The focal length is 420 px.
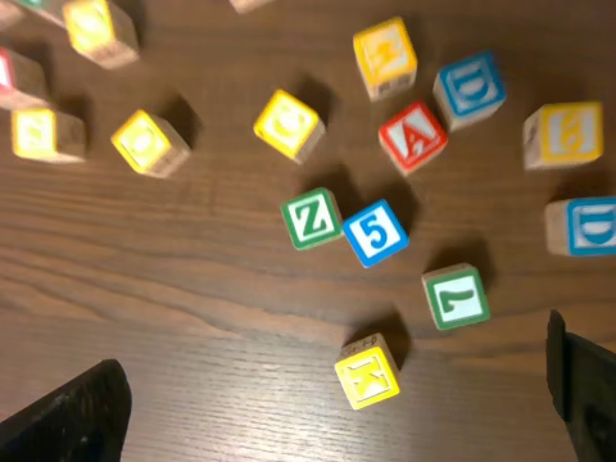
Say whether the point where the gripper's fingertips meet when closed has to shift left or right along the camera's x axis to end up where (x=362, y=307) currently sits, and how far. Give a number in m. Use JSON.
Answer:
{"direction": "right", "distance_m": 0.033}

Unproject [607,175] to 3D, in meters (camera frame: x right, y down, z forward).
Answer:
(0.184, -0.034, 0.246)

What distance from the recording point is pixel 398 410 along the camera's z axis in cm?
27.1

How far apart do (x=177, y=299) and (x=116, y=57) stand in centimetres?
17.7

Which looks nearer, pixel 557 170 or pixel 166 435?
pixel 557 170

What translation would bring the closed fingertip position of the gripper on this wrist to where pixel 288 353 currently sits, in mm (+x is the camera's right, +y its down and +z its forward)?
(-17, 49, 190)

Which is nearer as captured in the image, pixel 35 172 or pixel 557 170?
pixel 557 170

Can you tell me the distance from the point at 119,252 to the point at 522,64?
0.990ft

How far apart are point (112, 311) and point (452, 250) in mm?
245

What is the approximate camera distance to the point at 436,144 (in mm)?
234

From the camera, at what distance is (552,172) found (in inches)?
9.91

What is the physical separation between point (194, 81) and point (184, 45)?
2.7cm

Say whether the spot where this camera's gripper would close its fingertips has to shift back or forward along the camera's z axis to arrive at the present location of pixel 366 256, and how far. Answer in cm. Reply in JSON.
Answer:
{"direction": "forward", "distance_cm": 14.8}

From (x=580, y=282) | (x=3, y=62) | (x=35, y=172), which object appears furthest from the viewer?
(x=35, y=172)

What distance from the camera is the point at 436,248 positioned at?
26.5 centimetres

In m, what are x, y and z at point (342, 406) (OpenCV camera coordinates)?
(0.023, 0.118, 0.278)

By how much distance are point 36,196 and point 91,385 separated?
29.2 cm

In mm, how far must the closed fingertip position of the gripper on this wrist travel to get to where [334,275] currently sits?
184

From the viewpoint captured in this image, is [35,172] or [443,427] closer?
[443,427]

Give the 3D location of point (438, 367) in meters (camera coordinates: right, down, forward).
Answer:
(0.085, 0.089, 0.266)

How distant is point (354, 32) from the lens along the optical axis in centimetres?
27.4

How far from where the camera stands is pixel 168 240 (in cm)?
30.0

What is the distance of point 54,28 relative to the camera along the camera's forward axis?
1.035ft

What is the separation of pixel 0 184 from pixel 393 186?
11.67 inches

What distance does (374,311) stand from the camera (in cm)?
27.3

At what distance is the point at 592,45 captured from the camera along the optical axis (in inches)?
9.71

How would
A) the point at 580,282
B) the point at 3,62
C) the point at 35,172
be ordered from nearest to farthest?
the point at 580,282, the point at 3,62, the point at 35,172
